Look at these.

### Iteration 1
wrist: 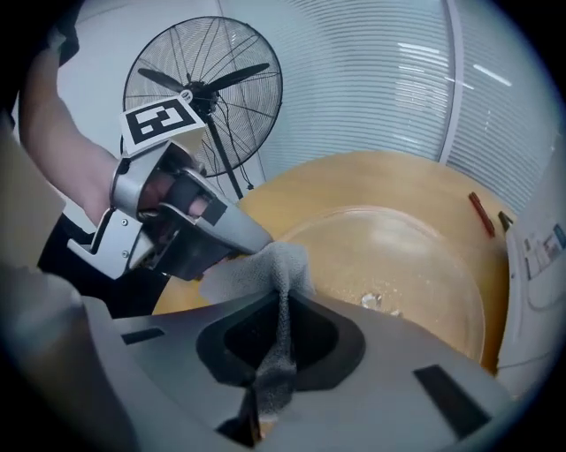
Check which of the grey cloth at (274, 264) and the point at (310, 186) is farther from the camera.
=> The point at (310, 186).
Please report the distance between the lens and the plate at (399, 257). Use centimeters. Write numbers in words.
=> Eleven centimetres.
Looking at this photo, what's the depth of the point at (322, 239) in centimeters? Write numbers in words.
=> Fifteen centimetres.

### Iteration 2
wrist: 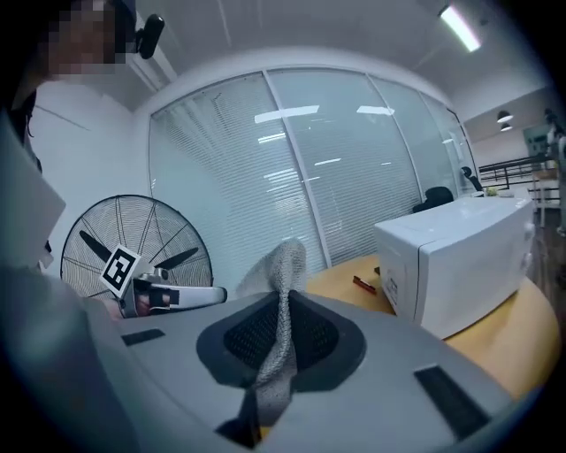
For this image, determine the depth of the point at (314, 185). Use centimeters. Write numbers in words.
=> Eighty-one centimetres.
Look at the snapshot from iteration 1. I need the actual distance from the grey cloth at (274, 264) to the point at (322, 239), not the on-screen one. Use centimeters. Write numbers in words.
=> Seven centimetres.
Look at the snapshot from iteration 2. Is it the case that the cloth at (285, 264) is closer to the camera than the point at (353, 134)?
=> Yes.
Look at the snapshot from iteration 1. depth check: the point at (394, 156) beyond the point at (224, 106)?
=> No.
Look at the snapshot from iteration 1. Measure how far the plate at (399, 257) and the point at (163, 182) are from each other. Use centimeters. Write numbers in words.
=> Twenty-three centimetres.
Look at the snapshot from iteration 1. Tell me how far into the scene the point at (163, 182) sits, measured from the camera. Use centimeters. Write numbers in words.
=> Eight centimetres.
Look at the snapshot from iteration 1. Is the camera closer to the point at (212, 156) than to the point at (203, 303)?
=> No.
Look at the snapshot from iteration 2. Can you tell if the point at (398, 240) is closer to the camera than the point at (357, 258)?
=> Yes.
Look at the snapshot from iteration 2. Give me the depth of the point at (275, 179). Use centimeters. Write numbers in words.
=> Eighty centimetres.
